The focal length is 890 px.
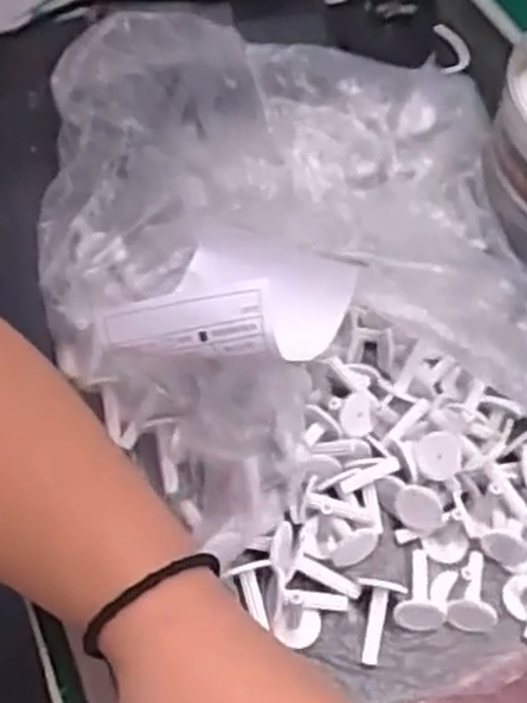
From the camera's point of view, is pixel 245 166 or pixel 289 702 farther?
pixel 245 166

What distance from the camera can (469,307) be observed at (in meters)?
0.404

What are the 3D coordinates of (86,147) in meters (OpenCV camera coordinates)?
(-0.092, -0.107, 0.475)

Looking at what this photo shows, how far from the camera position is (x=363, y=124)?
0.445m

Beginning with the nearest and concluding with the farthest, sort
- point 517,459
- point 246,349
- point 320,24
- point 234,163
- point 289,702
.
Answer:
point 289,702, point 246,349, point 517,459, point 234,163, point 320,24

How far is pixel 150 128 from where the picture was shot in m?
0.487

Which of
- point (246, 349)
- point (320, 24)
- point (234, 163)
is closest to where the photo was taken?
point (246, 349)

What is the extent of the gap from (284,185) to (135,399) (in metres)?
0.121

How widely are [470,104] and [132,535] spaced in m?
0.291

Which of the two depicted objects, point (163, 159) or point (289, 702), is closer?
point (289, 702)

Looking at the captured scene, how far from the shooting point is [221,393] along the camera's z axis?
39.0 centimetres

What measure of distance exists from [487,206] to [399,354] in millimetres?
88

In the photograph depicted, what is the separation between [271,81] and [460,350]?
177mm

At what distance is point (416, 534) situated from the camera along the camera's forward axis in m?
0.379

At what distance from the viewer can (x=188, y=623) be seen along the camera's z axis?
30.2cm

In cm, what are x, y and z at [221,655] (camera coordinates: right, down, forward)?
(-1.3, 9.8, 29.4)

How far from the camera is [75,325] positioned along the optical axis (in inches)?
16.39

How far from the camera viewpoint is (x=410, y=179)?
0.444 m

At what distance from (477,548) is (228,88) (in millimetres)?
251

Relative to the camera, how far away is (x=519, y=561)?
37.2cm

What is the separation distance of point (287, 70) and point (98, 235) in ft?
0.420

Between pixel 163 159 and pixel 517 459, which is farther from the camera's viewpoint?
pixel 163 159

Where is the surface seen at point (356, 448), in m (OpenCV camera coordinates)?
(0.041, 0.042, 0.388)
